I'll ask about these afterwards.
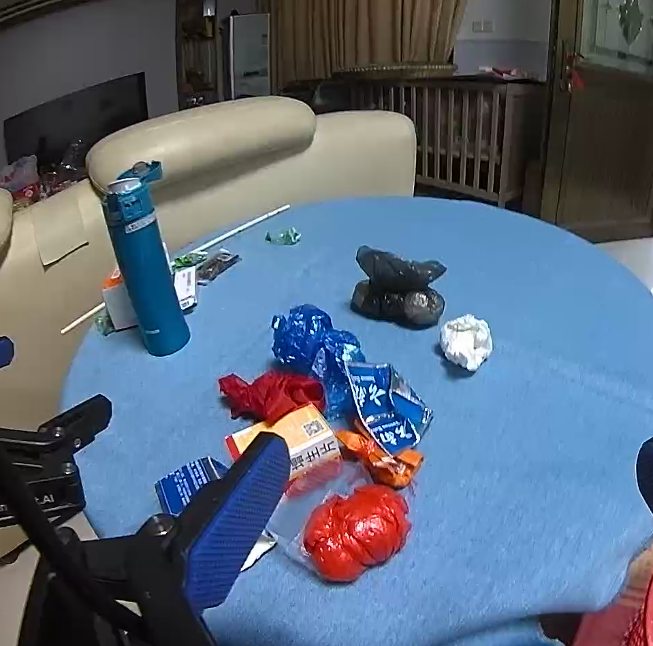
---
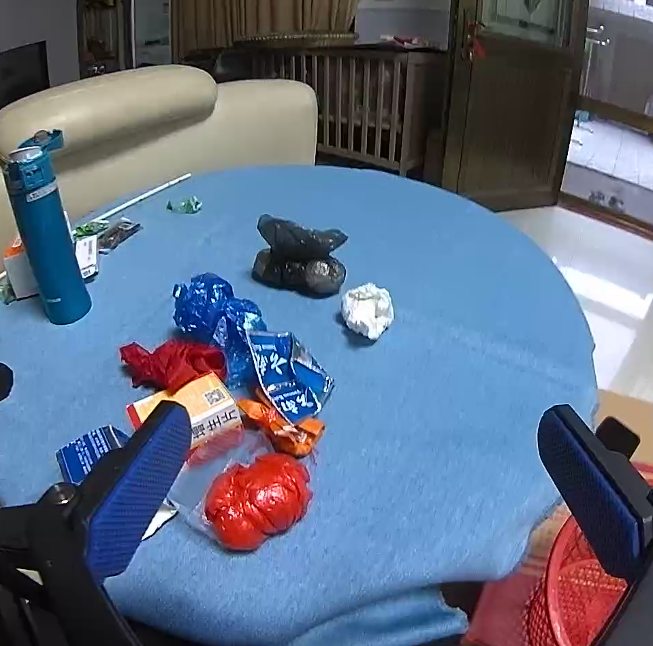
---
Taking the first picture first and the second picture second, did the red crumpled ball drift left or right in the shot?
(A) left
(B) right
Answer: (A) left
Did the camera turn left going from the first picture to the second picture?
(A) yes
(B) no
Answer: (B) no
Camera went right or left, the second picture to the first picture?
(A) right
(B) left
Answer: (B) left
